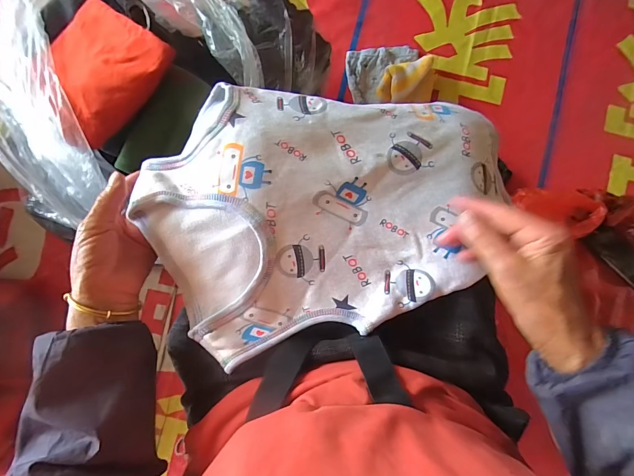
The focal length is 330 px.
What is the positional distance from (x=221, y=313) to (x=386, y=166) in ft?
0.727

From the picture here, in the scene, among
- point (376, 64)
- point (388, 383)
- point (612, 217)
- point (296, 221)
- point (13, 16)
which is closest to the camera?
point (388, 383)

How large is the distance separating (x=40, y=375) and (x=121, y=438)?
80mm

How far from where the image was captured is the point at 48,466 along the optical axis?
240 mm

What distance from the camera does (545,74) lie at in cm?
85.1

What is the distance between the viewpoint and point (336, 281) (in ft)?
1.137

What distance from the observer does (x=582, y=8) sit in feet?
2.993

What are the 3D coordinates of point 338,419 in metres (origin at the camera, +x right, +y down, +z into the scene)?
(0.016, 0.133, 0.243)

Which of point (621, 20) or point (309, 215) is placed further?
point (621, 20)

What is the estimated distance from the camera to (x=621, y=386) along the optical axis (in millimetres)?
225

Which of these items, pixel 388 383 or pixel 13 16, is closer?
pixel 388 383

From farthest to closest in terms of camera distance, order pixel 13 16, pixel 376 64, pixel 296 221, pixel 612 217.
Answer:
1. pixel 376 64
2. pixel 612 217
3. pixel 13 16
4. pixel 296 221

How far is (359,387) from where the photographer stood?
287 millimetres

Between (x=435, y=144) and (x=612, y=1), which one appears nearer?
(x=435, y=144)

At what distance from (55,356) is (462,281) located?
0.364 m

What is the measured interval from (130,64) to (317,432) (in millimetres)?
518

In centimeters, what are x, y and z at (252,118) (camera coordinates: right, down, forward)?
(-6.2, -11.6, 32.0)

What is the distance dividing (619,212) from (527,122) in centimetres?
30.2

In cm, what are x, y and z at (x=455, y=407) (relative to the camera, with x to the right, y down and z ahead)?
(12.4, 15.2, 29.7)

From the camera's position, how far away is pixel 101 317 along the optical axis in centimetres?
29.6

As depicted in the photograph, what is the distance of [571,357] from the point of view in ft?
0.808

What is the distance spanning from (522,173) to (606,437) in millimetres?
765

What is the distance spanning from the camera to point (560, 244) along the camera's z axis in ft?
0.831
